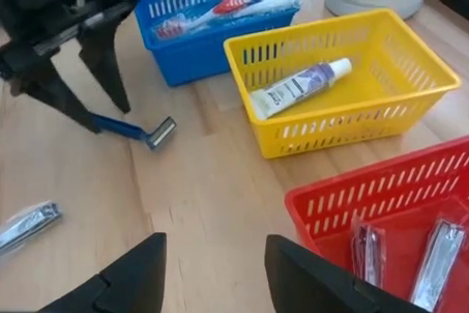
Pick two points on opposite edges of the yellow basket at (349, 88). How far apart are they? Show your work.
Actual span ≈ 15.3 cm
Edge pixels: (243, 100), (443, 60)
Span in pixels = √((443 - 243)² + (100 - 60)²) = 204 px
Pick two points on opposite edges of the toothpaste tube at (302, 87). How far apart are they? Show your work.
Actual span ≈ 2.8 cm
Edge pixels: (296, 72), (307, 98)
Span in pixels = √((307 - 296)² + (98 - 72)²) = 28 px
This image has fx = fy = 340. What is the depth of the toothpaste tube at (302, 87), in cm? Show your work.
Depth = focal length · actual span / span in pixels = 340 · 2.8 / 28 = 34.0 cm
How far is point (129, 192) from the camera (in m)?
0.290
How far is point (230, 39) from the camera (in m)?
0.298
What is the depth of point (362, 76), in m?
0.326
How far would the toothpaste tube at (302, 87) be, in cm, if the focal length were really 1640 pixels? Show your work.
Depth = focal length · actual span / span in pixels = 1640 · 2.8 / 28 = 164.0 cm
